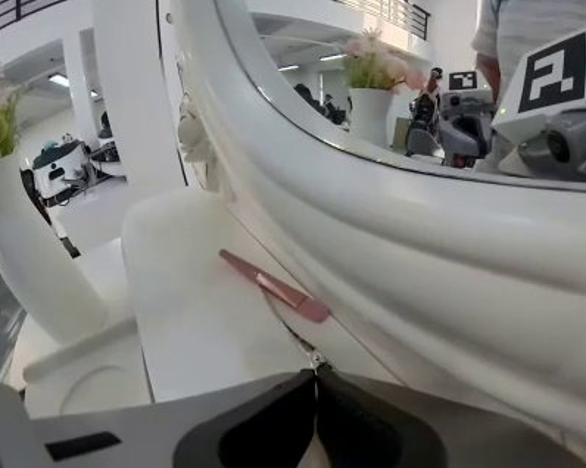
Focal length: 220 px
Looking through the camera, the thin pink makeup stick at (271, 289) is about 15.9 cm away.
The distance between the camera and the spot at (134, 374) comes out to 12.2 cm.
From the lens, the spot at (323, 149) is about 10.8 cm away.
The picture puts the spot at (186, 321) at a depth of 14.8 cm.
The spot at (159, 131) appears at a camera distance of 86.4 cm.
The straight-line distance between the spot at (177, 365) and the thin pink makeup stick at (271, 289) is 8.2 cm.
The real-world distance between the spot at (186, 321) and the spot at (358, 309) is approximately 13.0 cm.
